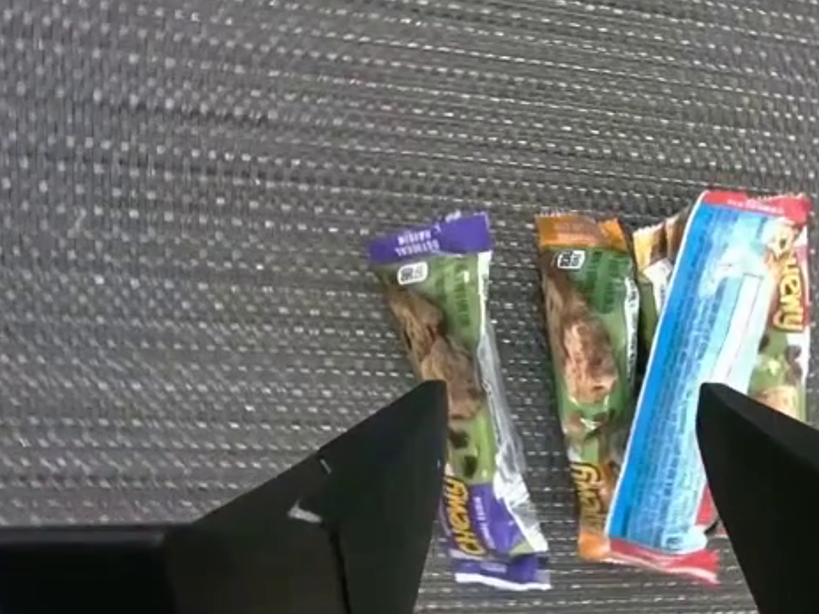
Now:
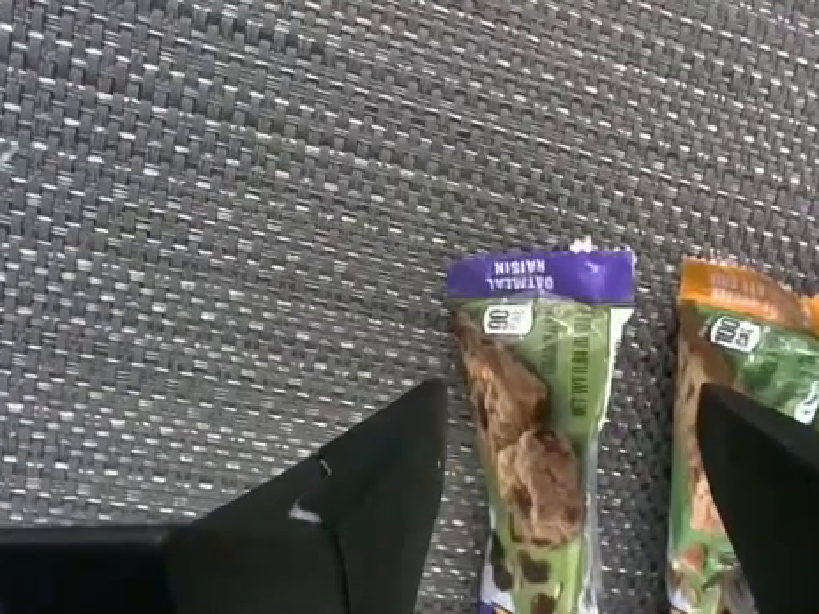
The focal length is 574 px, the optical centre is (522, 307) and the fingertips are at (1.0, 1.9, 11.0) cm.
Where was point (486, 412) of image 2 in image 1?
[409, 338]
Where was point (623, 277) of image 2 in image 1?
[483, 232]
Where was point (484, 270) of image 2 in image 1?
[392, 244]
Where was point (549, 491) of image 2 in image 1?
[457, 381]
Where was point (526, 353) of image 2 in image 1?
[427, 292]
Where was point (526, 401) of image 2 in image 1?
[431, 323]
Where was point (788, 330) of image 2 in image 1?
[602, 249]
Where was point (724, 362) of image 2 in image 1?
[565, 279]
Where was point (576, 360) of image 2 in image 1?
[457, 290]
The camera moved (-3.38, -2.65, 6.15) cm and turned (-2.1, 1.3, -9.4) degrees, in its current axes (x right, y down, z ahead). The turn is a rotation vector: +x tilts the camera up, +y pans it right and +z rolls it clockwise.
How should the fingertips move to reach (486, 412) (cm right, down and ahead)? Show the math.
Same point in image 1: (409, 338)
Lens distortion: small
Without the rotation = (409, 338) rotated by (2.1, -1.3, 9.4) degrees = (394, 297)
Shift in y = 297 − 412 = -115 px
Pixels from centre = 297 − 307 = -10 px
Depth = (focal length × move down − pixels from centre × move ahead) ÷ shift = (574 × (-2.65) − (-10) × 6.15) ÷ (-115) = (-1521.1 − (-61.5)) ÷ (-115) = -1459.6 ÷ (-115) = 12.7 cm
Right of the camera = (x − centre x) × depth ÷ focal length = (486 − 522) × 12.7 ÷ 574 = -0.8 cm
Down from the camera = (y − centre y) × depth ÷ focal length = (412 − 307) × 12.7 ÷ 574 = 2.3 cm
Offset = (right, down, depth) − fingertips = (-0.8, 2.3, 12.7) − (1.0, 1.9, 11.0) = (-1.8, 0.4, 1.7) cm
Between the fingers? maybe
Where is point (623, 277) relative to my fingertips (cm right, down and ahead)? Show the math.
Same point in image 1: (483, 232)
Lens distortion: small
Without the rotation = (483, 232) rotated by (2.1, -1.3, 9.4) degrees = (484, 204)
Shift in x = 484 − 623 = -139 px
Pixels from centre = 484 − 522 = -38 px
Depth = (focal length × move right − pixels from centre × move ahead) ÷ shift = (574 × (-3.38) − (-38) × 6.15) ÷ (-139) = (-1940.12 − (-233.7)) ÷ (-139) = -1706.42 ÷ (-139) = 12.3 cm
Right of the camera = (x − centre x) × depth ÷ focal length = (623 − 522) × 12.3 ÷ 574 = 2.2 cm
Down from the camera = (y − centre y) × depth ÷ focal length = (277 − 307) × 12.3 ÷ 574 = -0.6 cm
Offset = (right, down, depth) − fingertips = (2.2, -0.6, 12.3) − (1.0, 1.9, 11.0) = (1.2, -2.5, 1.3) cm
Between the fingers? no
